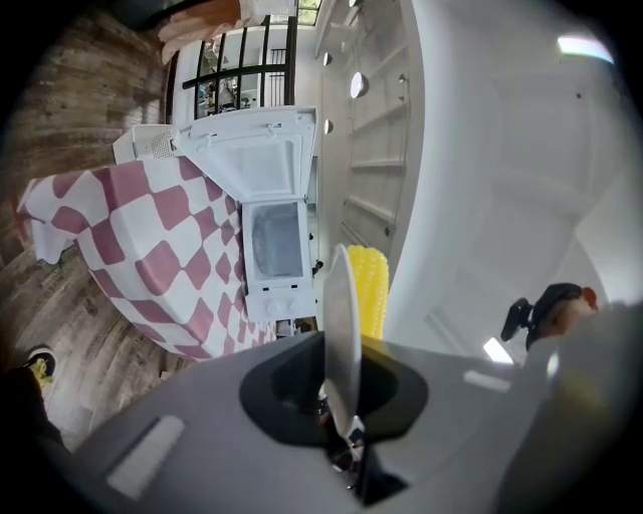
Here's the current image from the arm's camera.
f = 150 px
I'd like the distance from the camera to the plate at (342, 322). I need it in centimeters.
8.9 cm
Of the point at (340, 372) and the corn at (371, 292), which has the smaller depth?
the point at (340, 372)
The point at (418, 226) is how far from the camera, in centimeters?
154.0 cm
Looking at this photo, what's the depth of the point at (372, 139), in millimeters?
3594 mm
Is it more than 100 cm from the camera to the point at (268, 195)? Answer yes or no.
no
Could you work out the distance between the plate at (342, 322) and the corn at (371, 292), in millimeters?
42 mm
